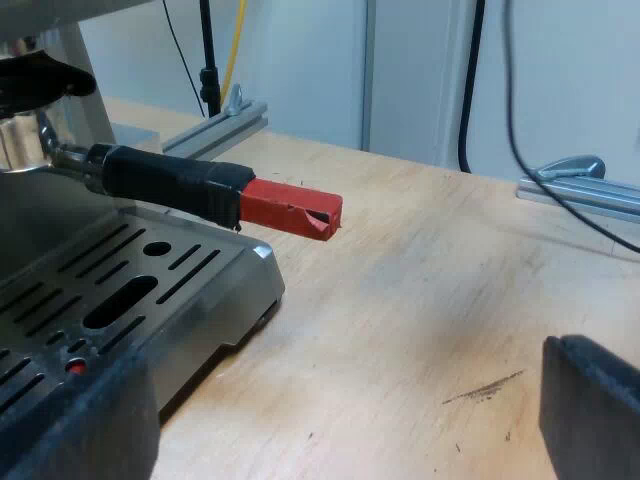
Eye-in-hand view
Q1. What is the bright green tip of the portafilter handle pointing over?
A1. The tip is red; it points over the wooden surface.

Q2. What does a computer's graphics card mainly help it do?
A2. It mainly helps the computer create and display images and video.

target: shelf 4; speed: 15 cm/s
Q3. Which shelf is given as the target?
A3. The target is shelf 4.

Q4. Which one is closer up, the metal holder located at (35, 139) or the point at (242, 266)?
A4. The metal holder located at (35, 139).

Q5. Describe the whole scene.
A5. A metal espresso machine with a slotted drip tray stands on the left of a scuffed, light wooden surface. Its portafilter handle is wrapped in black and red material and points out over the surface. Pale panels, metal rails and several cables are in the background, and dark gripper fingers show at the lower edges.

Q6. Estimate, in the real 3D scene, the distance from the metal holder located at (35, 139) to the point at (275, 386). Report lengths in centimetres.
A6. 20.0 cm.

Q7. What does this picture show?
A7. It shows part of an espresso machine with a portafilter on a wooden work surface, seen from between a gripper's dark fingers.

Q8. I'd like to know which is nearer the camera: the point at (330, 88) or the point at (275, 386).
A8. The point at (275, 386).

